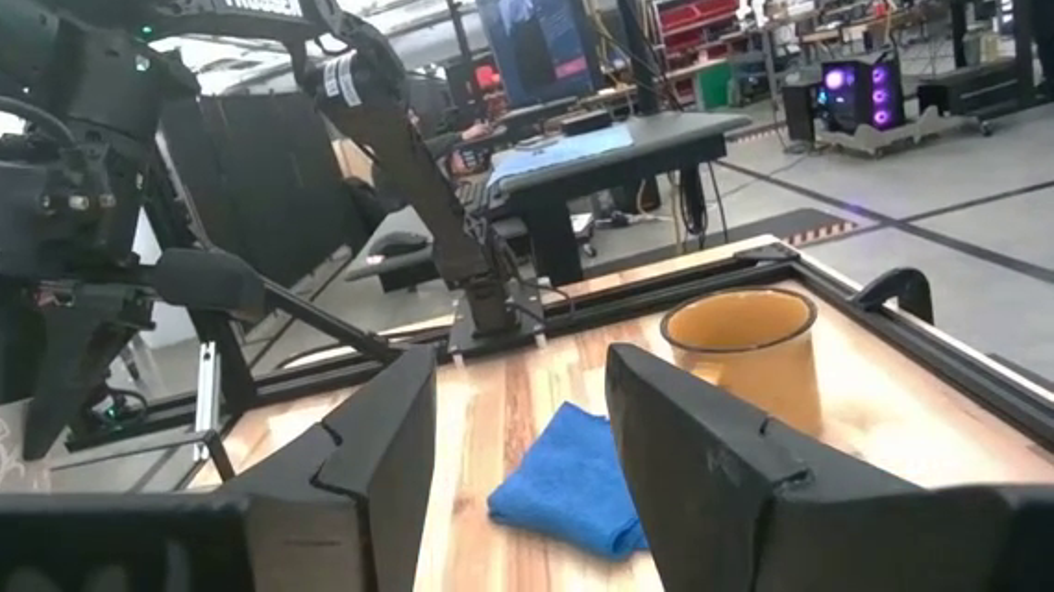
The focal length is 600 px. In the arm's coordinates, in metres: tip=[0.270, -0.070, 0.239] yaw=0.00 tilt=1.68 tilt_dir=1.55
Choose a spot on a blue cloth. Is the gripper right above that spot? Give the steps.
Blue cloth: at (563, 498)
Going straight down, the gripper lands: below the image
Offset right in the image ≈ 0.009 m
Offset up in the image ≈ 0.288 m
Image right, in the arm's axes = (cos(yaw), sin(yaw)) = (cos(0.00), sin(0.00)) = (1.000, 0.000)
Image up, in the arm's axes = (-sin(yaw), cos(yaw)) = (0.000, 1.000)
Move = offset right · image right + offset up · image up = 0.009 · (1.000, 0.000) + 0.288 · (0.000, 1.000) = (0.009, 0.288) m
New position = tip + move = (0.270, -0.070) + (0.009, 0.288) = (0.279, 0.218) m
Length of the move = √(0.009² + 0.288²) = 0.288 m
Lined up (within 0.02 m)? 0.288 ≥ 0.02, so no
